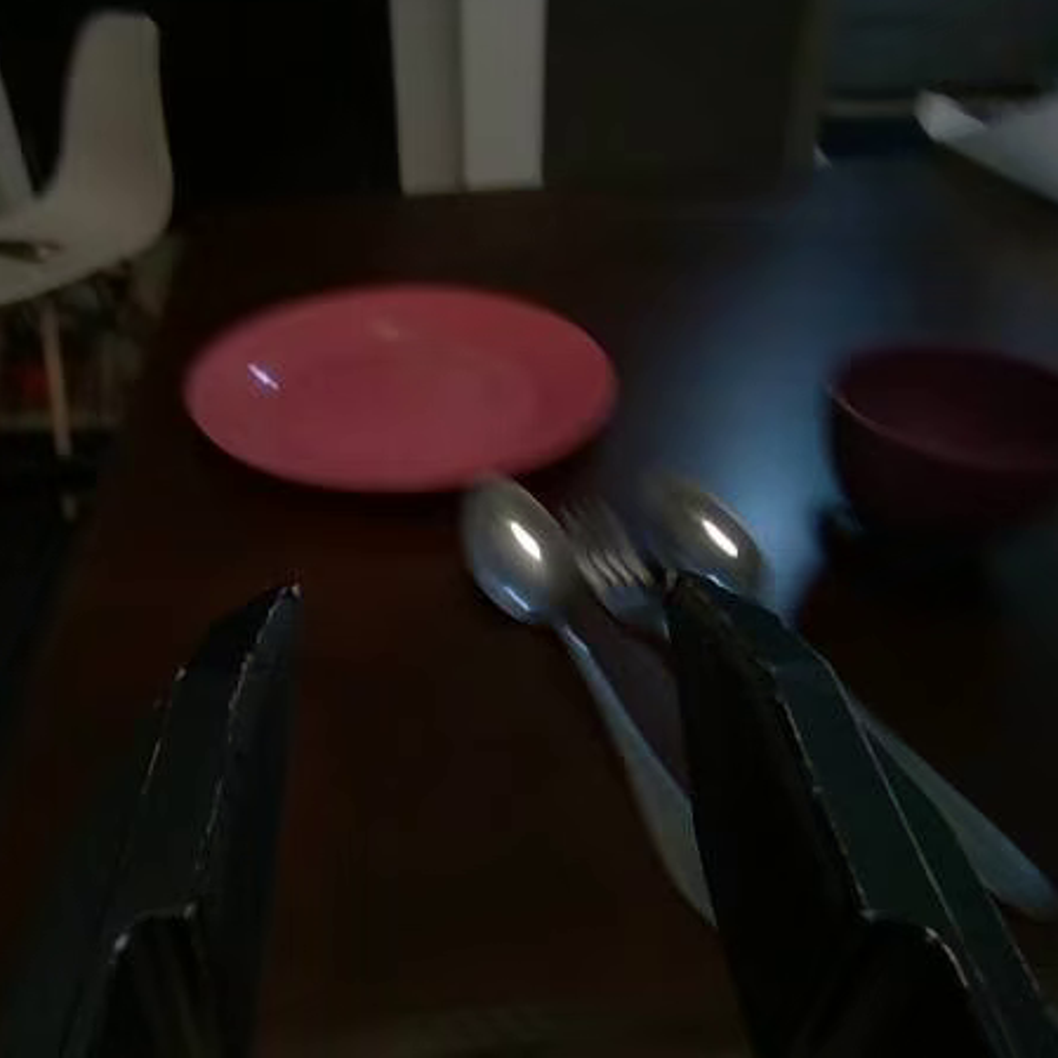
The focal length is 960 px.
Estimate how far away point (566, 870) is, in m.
0.251
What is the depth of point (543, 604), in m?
0.329
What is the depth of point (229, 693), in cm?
8.3
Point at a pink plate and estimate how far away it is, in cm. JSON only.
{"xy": [389, 387], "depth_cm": 48.8}
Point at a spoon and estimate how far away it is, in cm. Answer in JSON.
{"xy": [521, 561], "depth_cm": 33.6}
